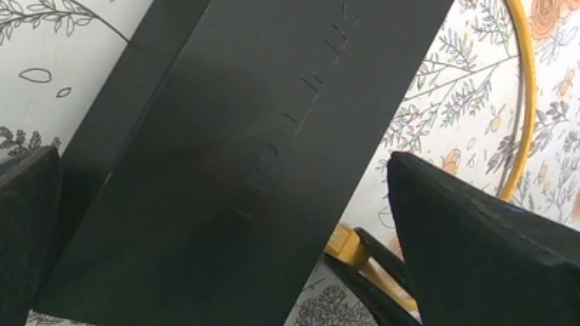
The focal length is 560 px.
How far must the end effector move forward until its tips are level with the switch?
2.6 cm
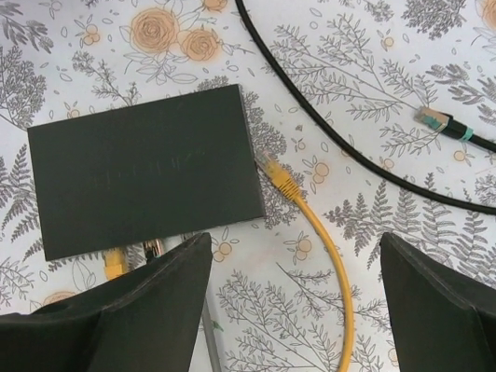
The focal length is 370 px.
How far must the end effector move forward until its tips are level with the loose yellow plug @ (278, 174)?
10.6 cm
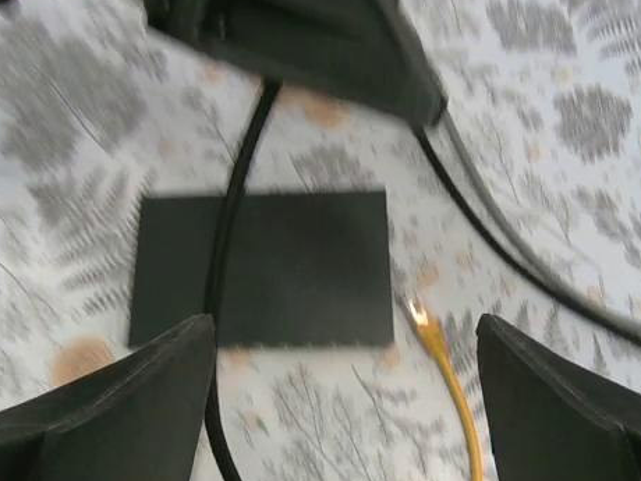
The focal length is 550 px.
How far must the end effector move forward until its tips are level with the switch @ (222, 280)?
12.2 cm
